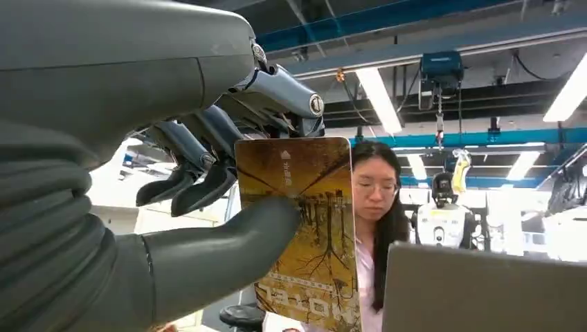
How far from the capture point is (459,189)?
1798 mm

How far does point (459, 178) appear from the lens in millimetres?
1811

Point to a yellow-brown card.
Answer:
[307,228]
